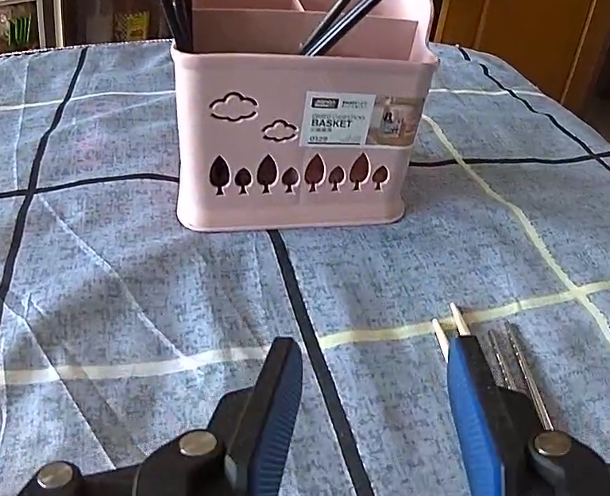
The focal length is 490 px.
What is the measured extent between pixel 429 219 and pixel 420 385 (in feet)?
0.426

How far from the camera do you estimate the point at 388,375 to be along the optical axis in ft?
0.720

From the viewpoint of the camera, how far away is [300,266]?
269 mm

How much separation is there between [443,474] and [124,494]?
0.486ft

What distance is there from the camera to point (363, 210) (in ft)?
1.000

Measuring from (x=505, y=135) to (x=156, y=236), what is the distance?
1.062 feet

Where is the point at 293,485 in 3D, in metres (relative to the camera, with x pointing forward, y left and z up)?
(0.176, 0.007, -0.093)

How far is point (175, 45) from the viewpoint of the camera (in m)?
0.236

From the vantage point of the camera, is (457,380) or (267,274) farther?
(267,274)

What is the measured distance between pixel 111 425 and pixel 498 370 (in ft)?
0.597

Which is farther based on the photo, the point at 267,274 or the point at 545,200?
the point at 545,200

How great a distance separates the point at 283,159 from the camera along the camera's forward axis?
10.76 inches

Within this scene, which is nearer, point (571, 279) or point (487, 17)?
point (571, 279)

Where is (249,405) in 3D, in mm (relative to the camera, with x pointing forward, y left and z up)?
(93, 12, -31)

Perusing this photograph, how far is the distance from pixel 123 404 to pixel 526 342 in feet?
0.662

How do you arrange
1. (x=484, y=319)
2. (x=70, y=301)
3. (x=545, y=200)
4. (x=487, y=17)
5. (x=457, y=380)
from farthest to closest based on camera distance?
(x=487, y=17)
(x=545, y=200)
(x=484, y=319)
(x=70, y=301)
(x=457, y=380)

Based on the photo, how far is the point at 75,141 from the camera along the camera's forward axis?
34.7 cm

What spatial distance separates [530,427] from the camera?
82 mm

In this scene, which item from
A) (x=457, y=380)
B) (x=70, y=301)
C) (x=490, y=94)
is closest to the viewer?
(x=457, y=380)

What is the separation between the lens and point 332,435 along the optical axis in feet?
0.638

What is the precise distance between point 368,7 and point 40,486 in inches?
8.85

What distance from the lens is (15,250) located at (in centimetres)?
25.5

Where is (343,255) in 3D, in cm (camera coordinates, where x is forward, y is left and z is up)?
(28.0, -2.2, -0.4)
